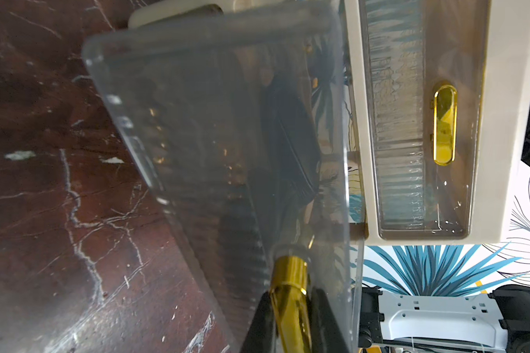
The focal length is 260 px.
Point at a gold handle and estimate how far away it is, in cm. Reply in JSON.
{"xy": [445, 95], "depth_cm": 17.6}
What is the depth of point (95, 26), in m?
0.176
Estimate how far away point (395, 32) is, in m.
0.171
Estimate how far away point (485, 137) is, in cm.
17.0
